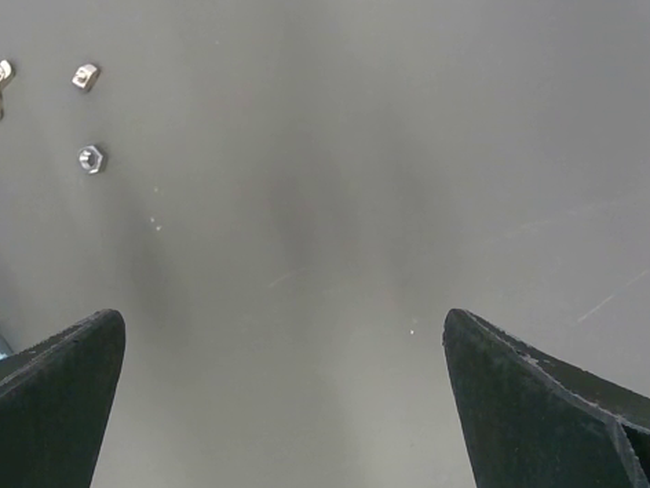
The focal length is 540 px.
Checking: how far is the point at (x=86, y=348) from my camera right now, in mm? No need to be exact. 120 millimetres.
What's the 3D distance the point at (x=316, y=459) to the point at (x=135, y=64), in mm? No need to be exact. 214 millimetres.
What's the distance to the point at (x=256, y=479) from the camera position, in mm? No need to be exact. 270 millimetres.
